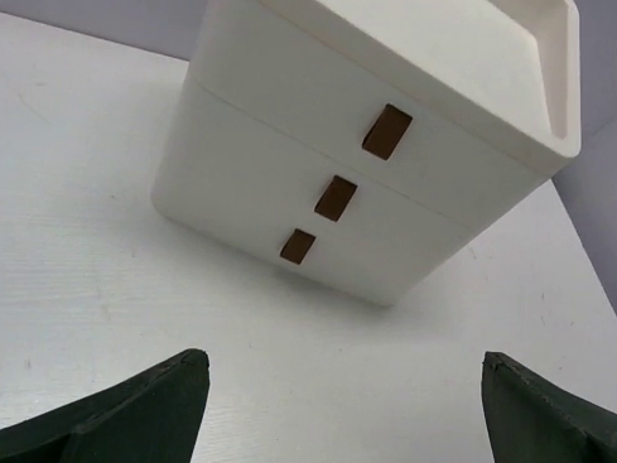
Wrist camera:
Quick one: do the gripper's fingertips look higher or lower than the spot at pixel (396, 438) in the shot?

higher

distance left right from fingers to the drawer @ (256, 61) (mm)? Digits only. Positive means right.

-61

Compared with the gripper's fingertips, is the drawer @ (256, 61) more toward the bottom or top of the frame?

top

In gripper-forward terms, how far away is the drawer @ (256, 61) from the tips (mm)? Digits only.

233

